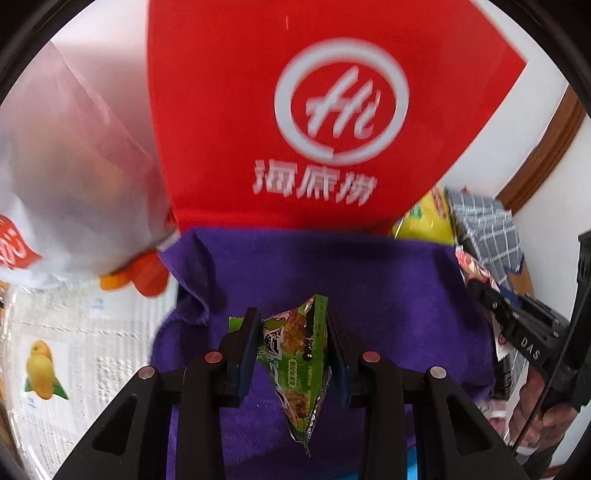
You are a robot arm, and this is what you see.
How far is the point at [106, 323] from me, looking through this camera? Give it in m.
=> about 0.15 meters
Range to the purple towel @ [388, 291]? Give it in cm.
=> about 23 centimeters
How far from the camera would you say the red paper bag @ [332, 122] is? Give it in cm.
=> about 12 centimeters
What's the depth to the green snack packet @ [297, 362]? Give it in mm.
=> about 86 millimeters
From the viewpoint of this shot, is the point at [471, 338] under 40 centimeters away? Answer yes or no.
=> yes
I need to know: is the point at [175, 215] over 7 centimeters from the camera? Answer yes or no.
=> yes
